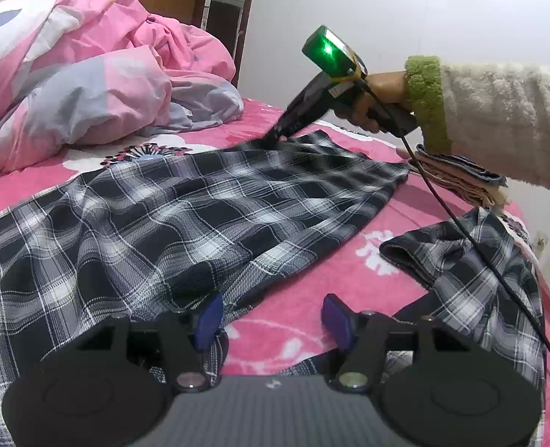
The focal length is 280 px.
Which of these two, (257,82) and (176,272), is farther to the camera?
(257,82)

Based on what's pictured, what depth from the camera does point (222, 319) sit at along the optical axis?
13.7 centimetres

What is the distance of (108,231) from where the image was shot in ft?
0.60

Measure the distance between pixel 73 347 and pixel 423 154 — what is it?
1.750 ft

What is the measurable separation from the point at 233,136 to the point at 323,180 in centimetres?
20.8

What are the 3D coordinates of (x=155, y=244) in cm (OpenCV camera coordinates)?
(-8.2, 1.4, 17.6)

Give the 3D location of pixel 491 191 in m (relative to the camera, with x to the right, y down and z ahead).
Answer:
(0.379, -0.060, 0.370)

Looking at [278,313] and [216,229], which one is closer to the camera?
[278,313]

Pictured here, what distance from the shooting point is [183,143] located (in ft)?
1.25

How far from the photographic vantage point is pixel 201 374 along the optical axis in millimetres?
61

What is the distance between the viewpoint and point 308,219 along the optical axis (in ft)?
0.78

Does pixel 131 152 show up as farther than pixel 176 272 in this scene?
Yes

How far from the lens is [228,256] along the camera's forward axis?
17.2 centimetres

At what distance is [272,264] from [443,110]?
268 mm

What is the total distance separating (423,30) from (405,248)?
1399mm

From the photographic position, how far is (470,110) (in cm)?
23.3

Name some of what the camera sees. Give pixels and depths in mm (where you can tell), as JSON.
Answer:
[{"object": "rumpled pink duvet", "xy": [86, 75], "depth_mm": 267}, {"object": "fleecy sleeve", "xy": [499, 119]}]

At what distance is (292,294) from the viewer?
0.17m
